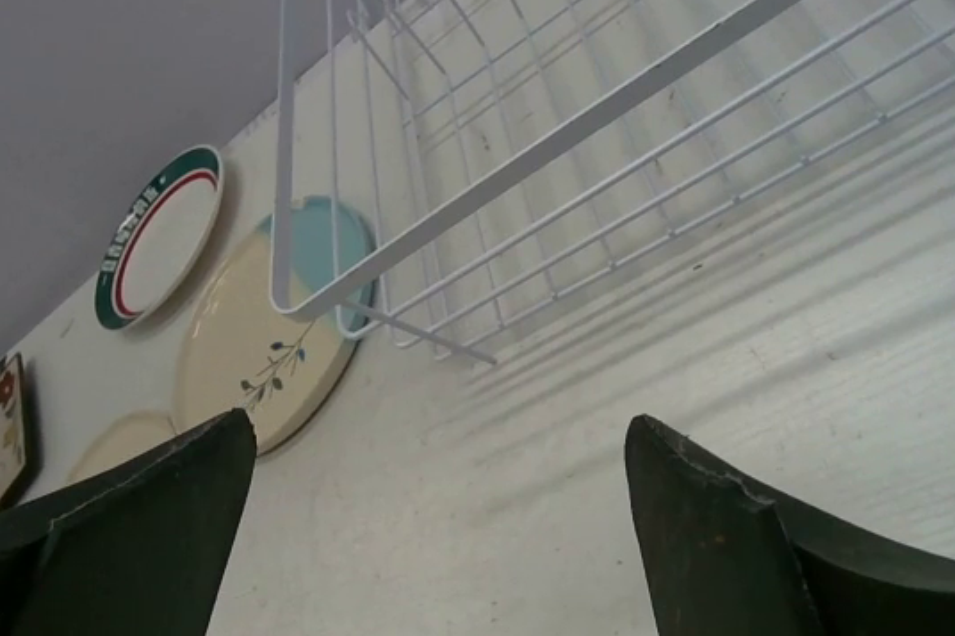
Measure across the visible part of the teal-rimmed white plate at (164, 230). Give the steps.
Actual size ~ 20.0 cm
Edges: (107, 326), (213, 149)
Size in pixels = sqrt((213 - 107)**2 + (326 - 149)**2) = 206 px
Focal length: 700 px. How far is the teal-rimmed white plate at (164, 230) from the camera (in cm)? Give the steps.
Depth = focal length * actual size / size in pixels = 700 * 20.0 / 206 = 68.0 cm
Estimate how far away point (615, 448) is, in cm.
30.6
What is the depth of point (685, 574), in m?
0.110
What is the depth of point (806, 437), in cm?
25.9
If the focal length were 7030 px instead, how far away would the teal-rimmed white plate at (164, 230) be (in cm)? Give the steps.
Depth = focal length * actual size / size in pixels = 7030 * 20.0 / 206 = 682.5 cm
